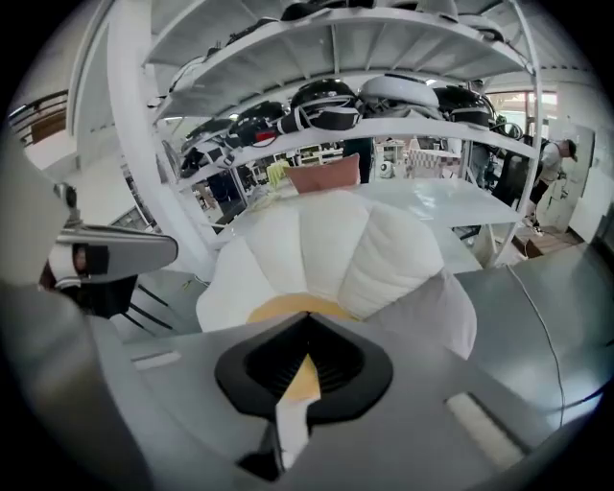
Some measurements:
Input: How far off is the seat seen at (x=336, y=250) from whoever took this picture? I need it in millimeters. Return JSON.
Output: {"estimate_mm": 445}
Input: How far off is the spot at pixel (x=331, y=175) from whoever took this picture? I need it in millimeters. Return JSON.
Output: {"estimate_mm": 1033}
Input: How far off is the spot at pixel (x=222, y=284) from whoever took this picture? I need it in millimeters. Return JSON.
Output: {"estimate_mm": 510}
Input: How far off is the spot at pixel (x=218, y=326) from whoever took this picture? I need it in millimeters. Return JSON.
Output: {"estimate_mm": 446}
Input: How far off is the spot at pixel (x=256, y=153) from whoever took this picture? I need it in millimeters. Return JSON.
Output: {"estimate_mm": 466}
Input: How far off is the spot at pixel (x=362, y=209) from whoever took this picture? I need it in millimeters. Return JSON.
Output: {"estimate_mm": 409}
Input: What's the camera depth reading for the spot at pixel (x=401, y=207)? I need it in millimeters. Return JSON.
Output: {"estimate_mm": 653}
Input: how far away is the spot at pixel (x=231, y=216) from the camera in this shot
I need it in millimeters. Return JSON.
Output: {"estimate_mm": 1189}
